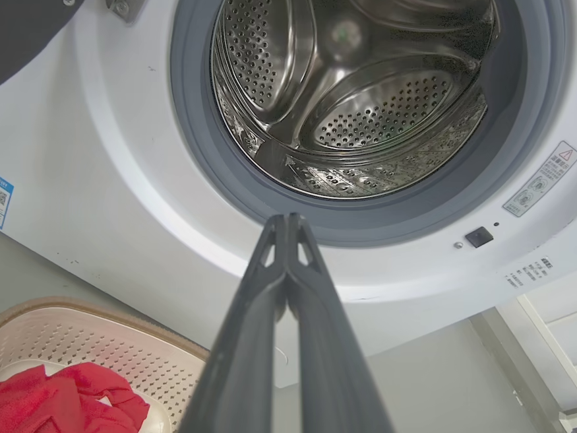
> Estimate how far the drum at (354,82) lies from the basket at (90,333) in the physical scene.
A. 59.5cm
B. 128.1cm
A
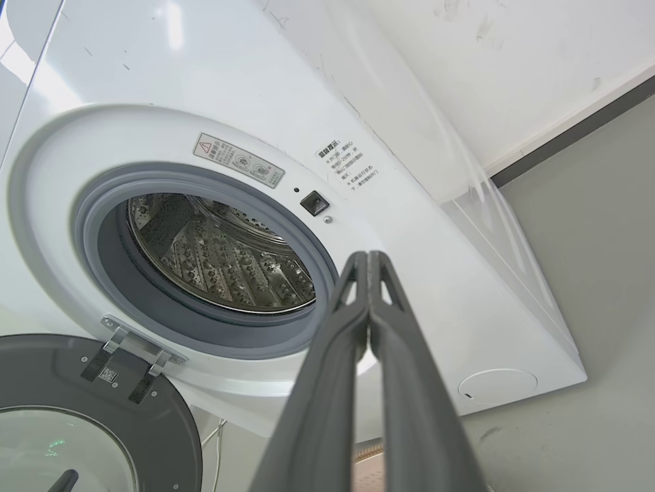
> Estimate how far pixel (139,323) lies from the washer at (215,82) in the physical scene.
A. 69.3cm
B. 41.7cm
B
